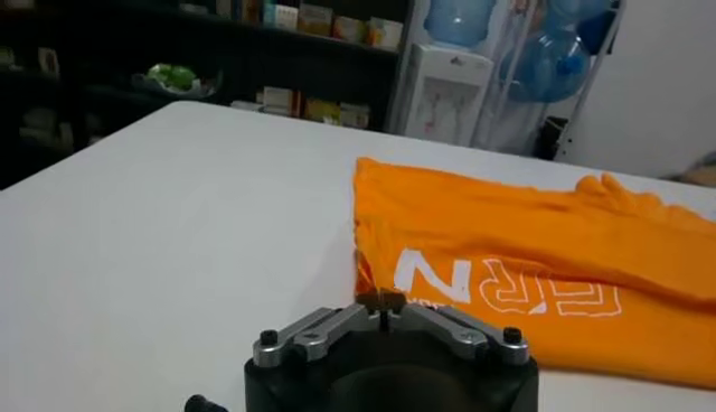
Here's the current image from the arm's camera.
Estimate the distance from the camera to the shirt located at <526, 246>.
34.4 cm
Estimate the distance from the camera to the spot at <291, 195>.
37.2 cm
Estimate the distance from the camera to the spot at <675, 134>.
197.5 cm
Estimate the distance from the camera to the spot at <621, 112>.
192.3 cm
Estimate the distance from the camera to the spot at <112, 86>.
165.3 cm
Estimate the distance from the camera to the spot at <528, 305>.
28.0 cm
